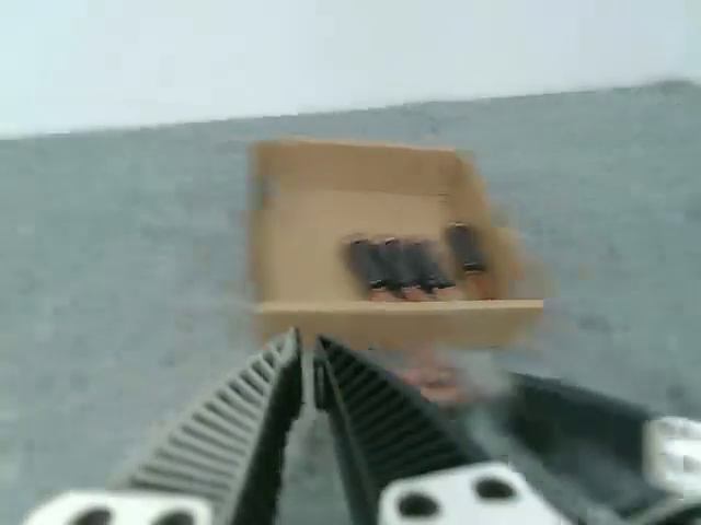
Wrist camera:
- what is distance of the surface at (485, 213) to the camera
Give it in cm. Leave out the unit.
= 31.0
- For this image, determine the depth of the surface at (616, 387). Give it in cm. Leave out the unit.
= 27.5
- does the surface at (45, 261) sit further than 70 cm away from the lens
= no
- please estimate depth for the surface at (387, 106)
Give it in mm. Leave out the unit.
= 464
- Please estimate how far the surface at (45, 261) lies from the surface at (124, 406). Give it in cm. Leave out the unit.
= 10.9
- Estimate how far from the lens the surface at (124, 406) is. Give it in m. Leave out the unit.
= 0.228
